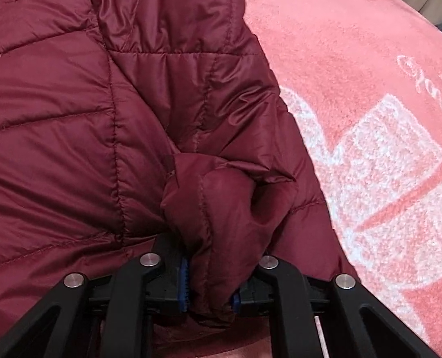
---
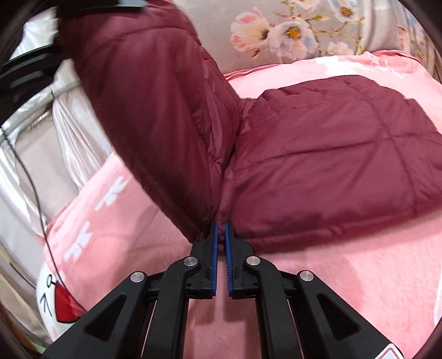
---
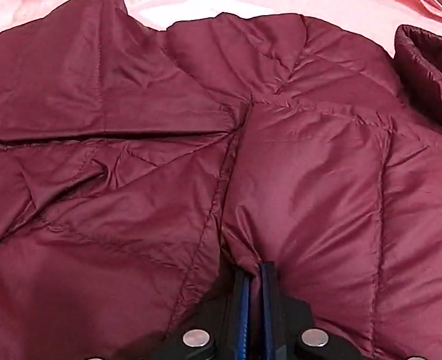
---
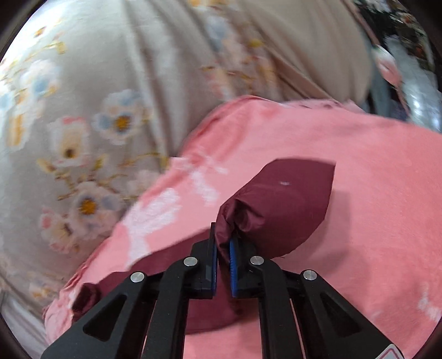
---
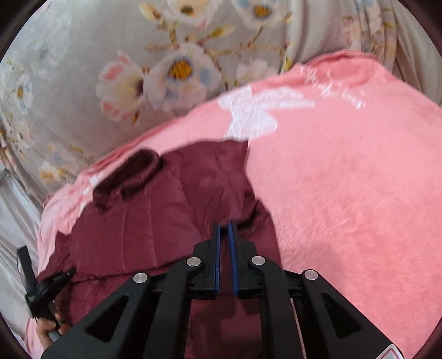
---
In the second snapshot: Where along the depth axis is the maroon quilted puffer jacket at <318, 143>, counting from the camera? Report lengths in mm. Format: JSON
{"result_mm": 134}

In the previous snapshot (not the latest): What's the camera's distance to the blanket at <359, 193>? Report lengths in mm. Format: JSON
{"result_mm": 162}

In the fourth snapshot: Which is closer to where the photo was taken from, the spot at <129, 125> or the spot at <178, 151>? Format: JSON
{"result": "spot at <129, 125>"}

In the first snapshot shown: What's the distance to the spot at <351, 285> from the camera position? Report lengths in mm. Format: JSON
{"result_mm": 68}

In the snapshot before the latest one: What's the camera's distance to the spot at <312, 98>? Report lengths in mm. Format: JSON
{"result_mm": 512}

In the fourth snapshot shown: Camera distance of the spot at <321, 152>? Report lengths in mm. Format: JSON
{"result_mm": 250}

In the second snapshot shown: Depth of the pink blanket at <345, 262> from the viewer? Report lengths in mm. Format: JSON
{"result_mm": 82}

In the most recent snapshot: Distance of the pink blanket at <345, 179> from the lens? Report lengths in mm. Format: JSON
{"result_mm": 155}

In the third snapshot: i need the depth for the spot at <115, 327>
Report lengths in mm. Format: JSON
{"result_mm": 96}

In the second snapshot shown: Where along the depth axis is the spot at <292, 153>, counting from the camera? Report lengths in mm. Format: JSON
{"result_mm": 141}

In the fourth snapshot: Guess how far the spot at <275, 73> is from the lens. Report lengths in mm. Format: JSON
{"result_mm": 477}

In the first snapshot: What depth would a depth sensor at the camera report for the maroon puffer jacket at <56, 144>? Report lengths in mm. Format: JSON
{"result_mm": 103}

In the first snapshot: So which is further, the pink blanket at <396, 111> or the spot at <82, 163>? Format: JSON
{"result": "pink blanket at <396, 111>"}

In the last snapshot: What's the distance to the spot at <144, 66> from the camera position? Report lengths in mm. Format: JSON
{"result_mm": 344}

